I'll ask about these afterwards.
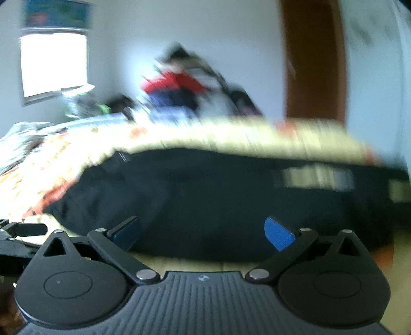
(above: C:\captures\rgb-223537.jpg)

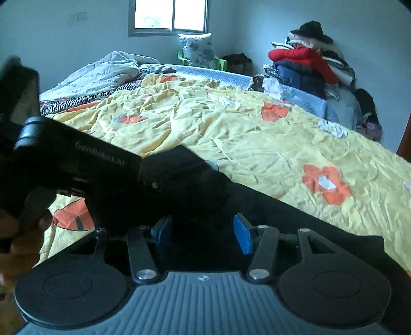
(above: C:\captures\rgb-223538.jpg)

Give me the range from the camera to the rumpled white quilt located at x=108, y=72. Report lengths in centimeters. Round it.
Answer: 84
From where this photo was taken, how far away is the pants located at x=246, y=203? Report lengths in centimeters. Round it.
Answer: 20
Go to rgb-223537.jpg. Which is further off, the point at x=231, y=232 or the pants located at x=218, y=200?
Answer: pants located at x=218, y=200
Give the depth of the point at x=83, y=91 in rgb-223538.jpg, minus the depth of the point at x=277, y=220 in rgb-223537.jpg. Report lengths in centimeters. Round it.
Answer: 63
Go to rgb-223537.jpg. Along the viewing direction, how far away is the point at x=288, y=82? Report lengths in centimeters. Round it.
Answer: 209
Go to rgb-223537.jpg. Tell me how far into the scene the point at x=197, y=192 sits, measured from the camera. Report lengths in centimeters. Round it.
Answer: 30
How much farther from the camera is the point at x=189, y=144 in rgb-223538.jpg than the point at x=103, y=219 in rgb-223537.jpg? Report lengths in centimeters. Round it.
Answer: 7
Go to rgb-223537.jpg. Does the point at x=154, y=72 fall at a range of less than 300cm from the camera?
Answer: Yes
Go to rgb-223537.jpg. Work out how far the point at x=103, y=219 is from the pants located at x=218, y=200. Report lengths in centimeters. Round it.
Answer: 17
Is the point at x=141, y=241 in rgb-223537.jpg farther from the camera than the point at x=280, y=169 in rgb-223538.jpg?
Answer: No
